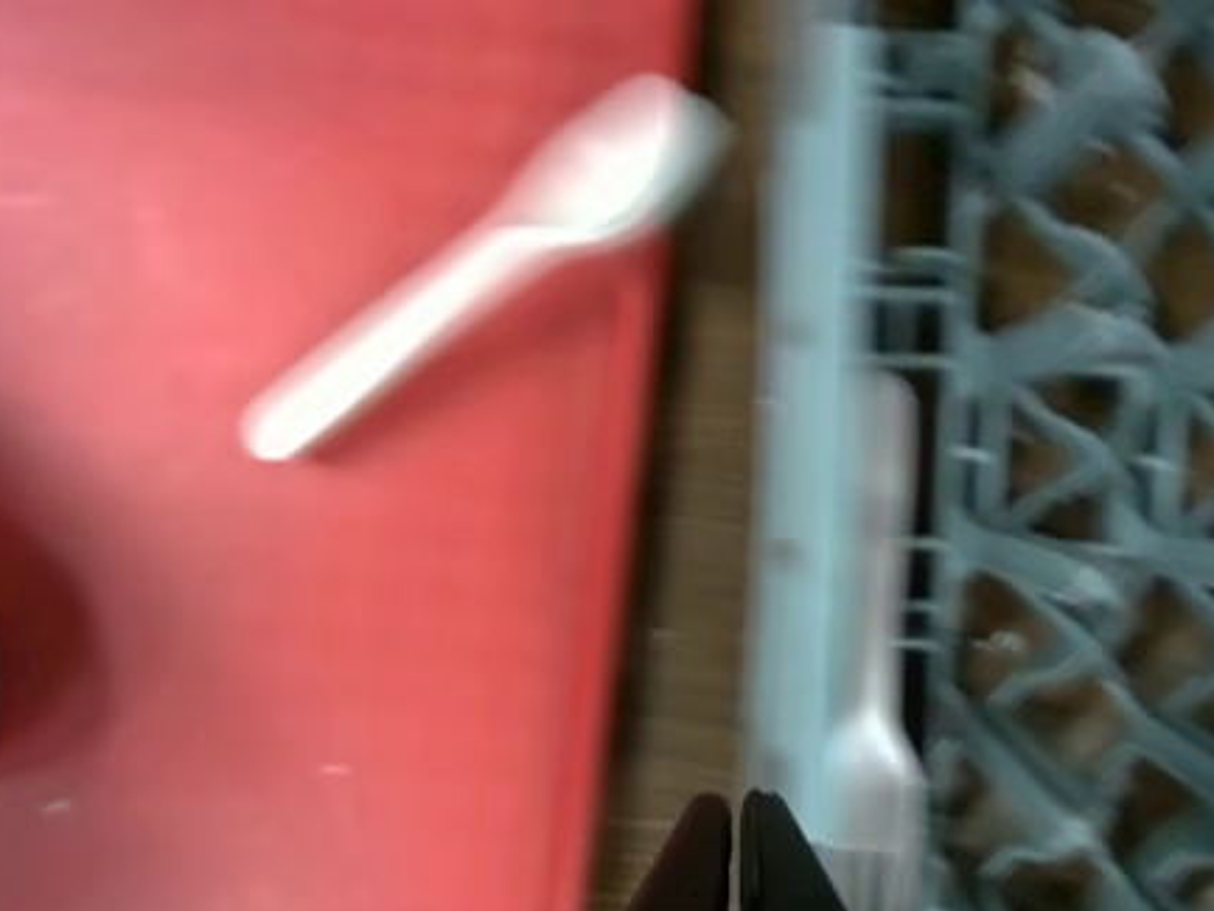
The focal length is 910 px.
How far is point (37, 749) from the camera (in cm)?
28.0
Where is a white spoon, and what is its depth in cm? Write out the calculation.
Position in the image: (609, 180)
Endpoints: (258, 458), (705, 101)
Size in the image = sqrt((705 - 258)^2 + (458 - 101)^2) = 572 px
Physical size: about 17.2 cm
Depth = focal length * physical size / size in the image = 910 * 17.2 / 572 = 27.4 cm
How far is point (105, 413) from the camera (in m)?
0.275
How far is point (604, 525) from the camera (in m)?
0.274
